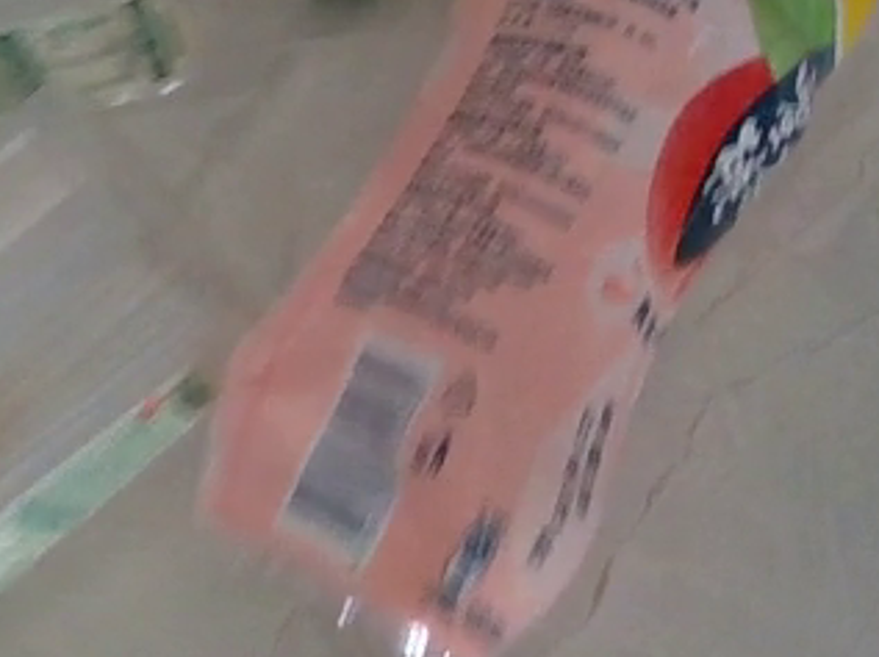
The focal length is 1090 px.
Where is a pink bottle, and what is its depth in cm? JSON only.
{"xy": [420, 419], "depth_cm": 17.0}
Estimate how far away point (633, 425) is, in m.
0.227
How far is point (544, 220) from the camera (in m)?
0.175
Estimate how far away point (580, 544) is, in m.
0.183
